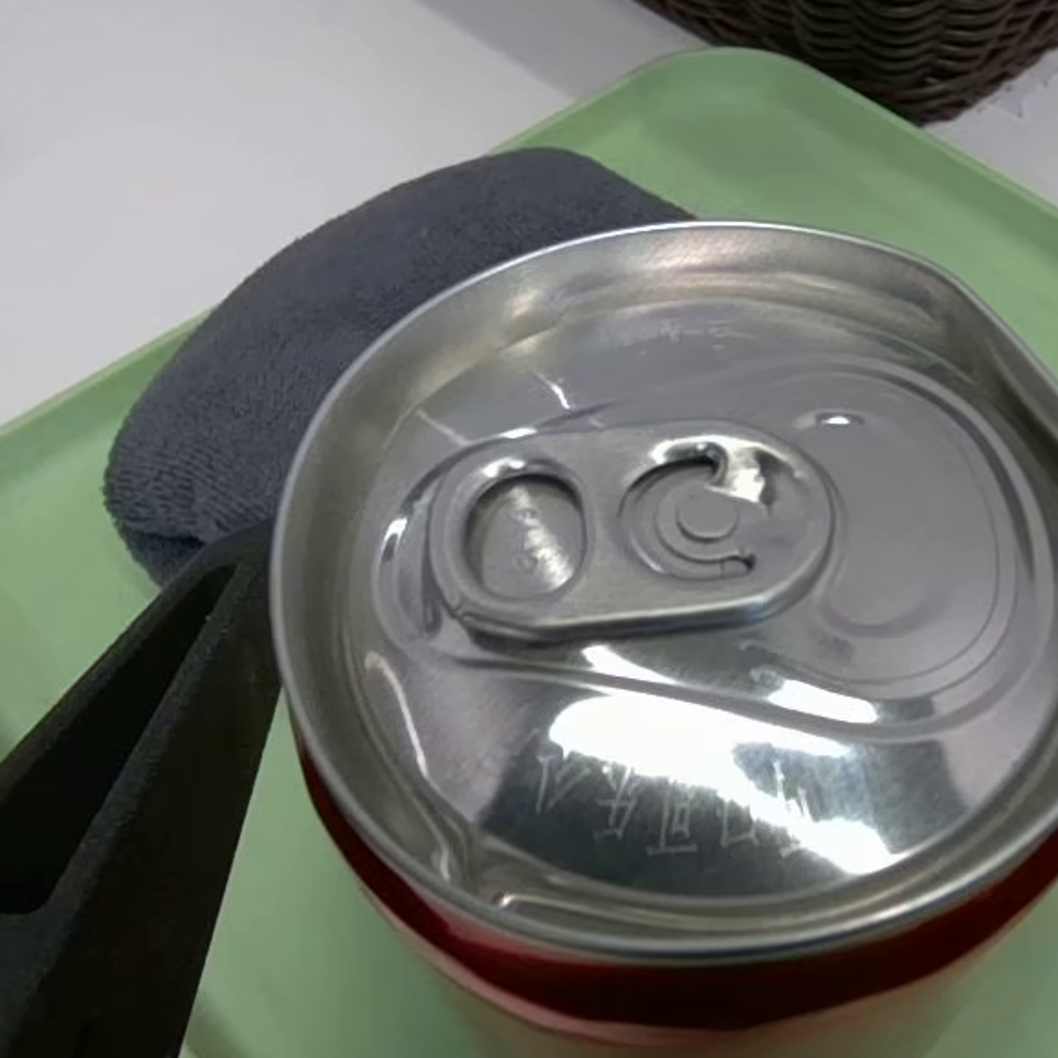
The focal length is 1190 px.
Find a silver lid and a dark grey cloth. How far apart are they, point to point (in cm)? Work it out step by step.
Silver lid: pixel (723, 591), depth ≈ 8.7 cm
Dark grey cloth: pixel (209, 435), depth ≈ 21.8 cm
Difference in the image plane ≈ 9.2 cm
Depth difference = 21.8 - 8.7 = 13.1 cm
Total distance = sqrt(difference in the image plane^2 + depth difference^2) = sqrt(9.2^2 + 13.1^2) = 16.0 cm
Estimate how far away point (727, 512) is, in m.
0.091
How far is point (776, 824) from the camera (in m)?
0.079
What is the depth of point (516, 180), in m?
0.254
